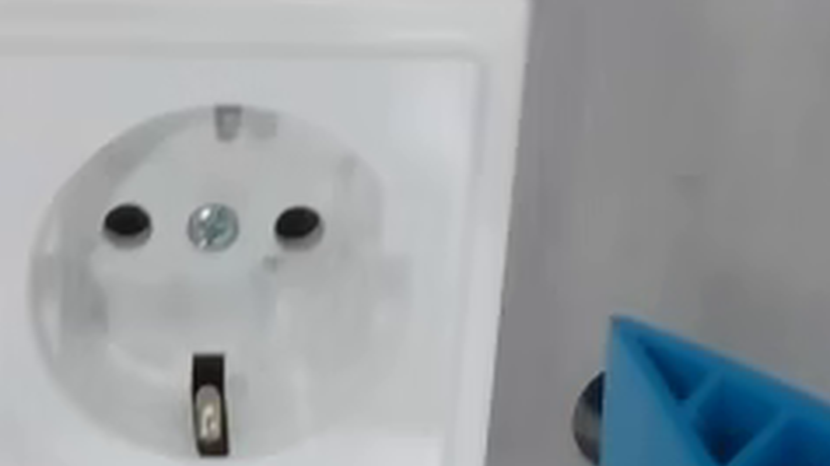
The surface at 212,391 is 41 mm above the tabletop.
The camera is 254 mm above the tabletop.
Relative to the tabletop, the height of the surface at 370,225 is 43 mm.
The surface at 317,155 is 40 mm above the tabletop.
